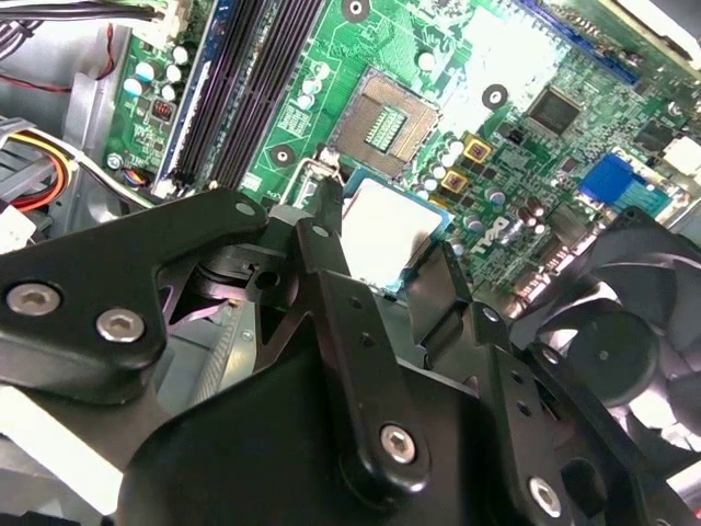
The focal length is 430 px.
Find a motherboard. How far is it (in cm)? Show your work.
Location: (527, 117)
Endpoints: (301, 54), (687, 208)
Apparent size = sqrt((687 - 301)^2 + (208 - 54)^2) = 416 px
Actual size: about 18.8 cm
Depth = focal length * actual size / apparent size = 430 * 18.8 / 416 = 19.4 cm
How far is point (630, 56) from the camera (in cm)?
14.9
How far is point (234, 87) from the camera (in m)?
0.198
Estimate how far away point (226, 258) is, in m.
0.103
